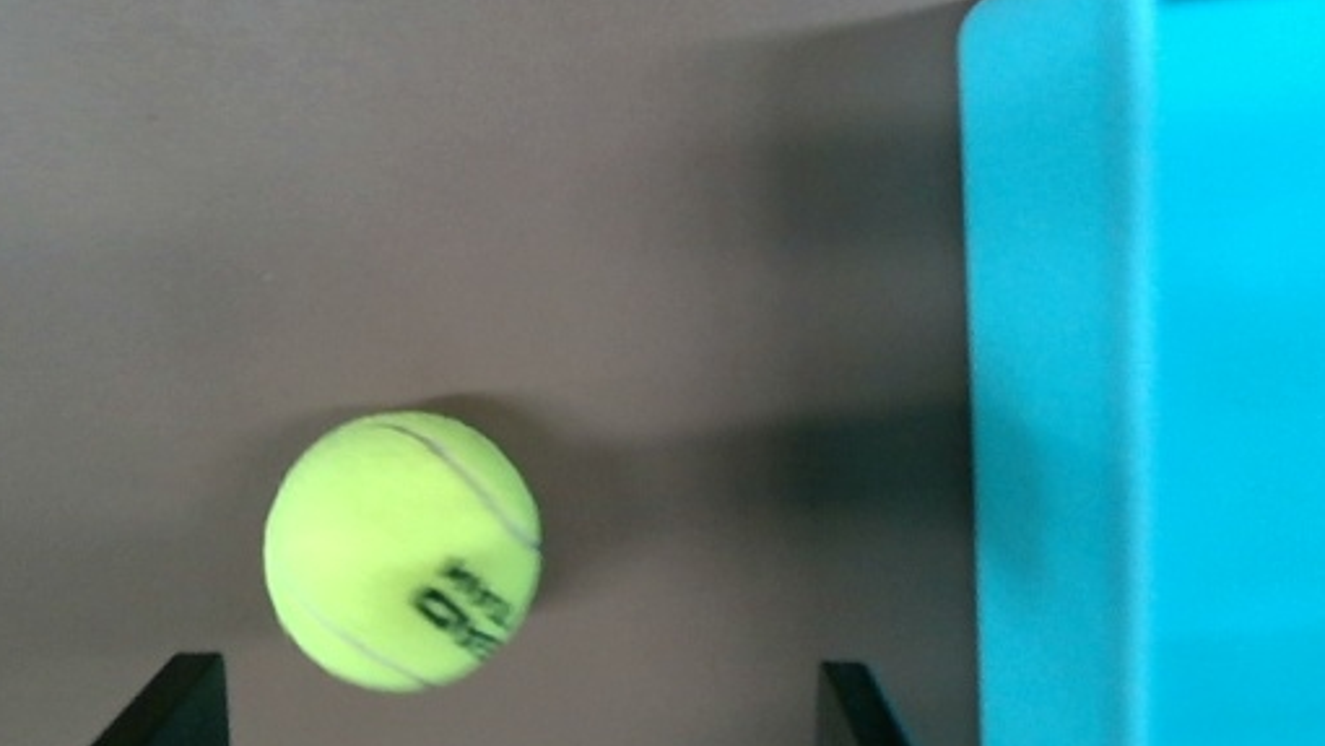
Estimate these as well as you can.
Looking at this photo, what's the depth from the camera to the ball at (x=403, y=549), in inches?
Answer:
8.4in
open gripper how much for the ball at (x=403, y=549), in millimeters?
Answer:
61mm
